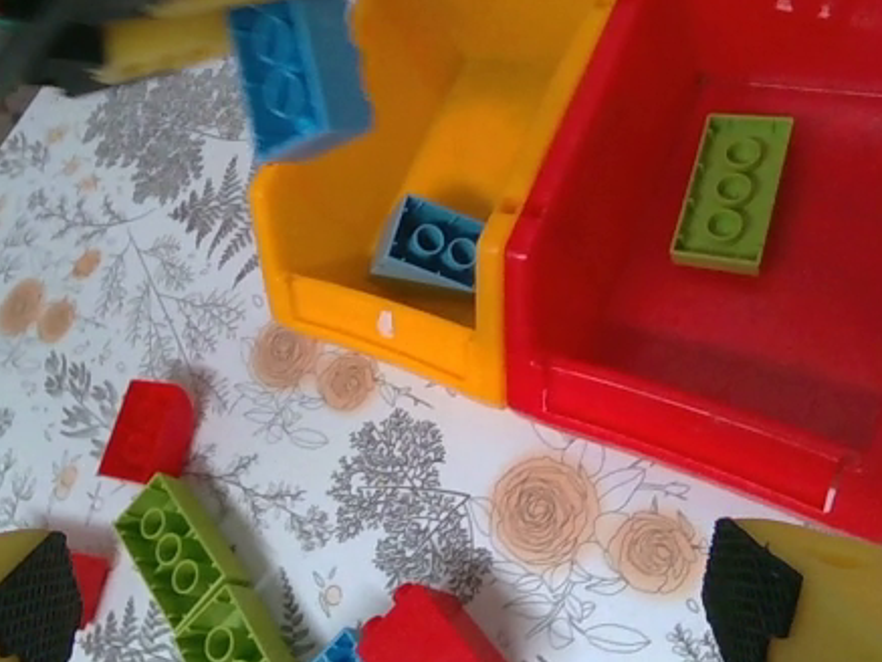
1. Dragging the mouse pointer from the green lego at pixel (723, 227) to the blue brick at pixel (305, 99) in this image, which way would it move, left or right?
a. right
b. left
b
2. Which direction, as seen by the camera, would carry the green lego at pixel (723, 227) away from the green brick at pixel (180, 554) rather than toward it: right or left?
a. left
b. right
b
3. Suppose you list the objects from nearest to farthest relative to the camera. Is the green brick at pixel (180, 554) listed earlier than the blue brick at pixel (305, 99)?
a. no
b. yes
a
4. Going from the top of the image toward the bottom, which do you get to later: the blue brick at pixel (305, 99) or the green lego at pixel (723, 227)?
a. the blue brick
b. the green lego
b
